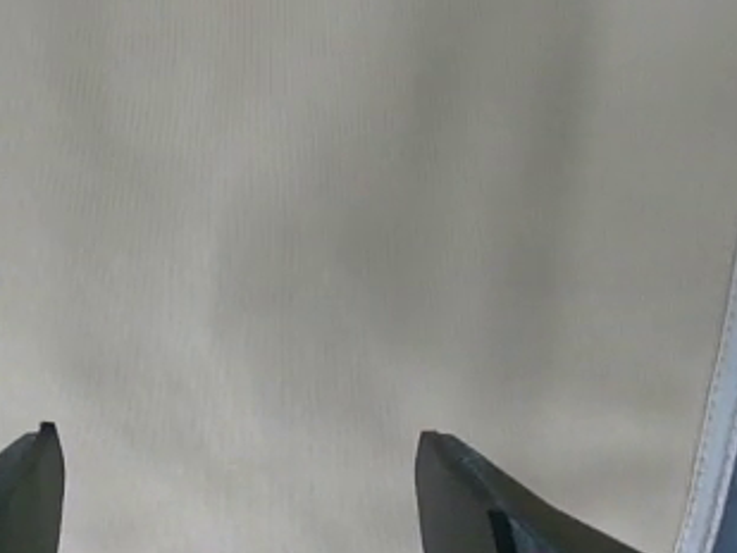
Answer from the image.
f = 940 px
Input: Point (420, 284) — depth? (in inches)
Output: 7.4 in
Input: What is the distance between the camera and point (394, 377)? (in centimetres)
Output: 19.5 cm
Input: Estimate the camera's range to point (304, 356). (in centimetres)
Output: 19.5 cm
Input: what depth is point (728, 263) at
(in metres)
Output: 0.185 m
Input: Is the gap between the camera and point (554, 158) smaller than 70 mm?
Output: No
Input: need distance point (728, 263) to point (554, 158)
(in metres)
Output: 0.039 m
